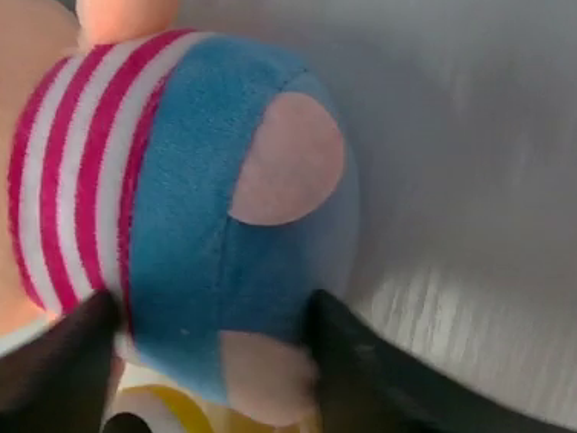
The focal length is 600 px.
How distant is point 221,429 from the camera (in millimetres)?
179

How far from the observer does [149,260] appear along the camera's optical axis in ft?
0.392

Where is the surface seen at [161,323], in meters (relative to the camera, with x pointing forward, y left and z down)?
(0.123, 0.026, 0.022)

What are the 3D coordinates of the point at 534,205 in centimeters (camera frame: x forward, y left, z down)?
(15.0, -5.9, -0.3)

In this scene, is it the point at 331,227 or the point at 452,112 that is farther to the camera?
the point at 452,112

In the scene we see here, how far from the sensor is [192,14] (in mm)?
183

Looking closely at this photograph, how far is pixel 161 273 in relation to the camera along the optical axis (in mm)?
119

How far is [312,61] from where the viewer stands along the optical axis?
168 mm

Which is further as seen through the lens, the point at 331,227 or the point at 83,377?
the point at 331,227

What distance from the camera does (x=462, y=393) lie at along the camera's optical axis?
0.289 feet

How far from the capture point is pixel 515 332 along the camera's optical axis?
15.9cm

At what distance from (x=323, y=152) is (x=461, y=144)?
5.0 cm

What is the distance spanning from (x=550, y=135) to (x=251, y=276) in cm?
7.9

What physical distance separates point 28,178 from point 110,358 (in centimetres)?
4.5

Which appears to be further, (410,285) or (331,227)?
(410,285)

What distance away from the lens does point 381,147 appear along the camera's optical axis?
16.4 centimetres

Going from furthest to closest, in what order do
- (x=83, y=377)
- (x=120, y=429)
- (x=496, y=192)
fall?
(x=120, y=429), (x=496, y=192), (x=83, y=377)

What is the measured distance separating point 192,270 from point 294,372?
0.031 m

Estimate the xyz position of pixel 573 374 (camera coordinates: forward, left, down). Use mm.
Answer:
(155, -70, 39)

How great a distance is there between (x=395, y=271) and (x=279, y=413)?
0.060 m

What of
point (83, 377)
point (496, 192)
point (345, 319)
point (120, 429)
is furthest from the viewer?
point (120, 429)

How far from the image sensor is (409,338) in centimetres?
17.3
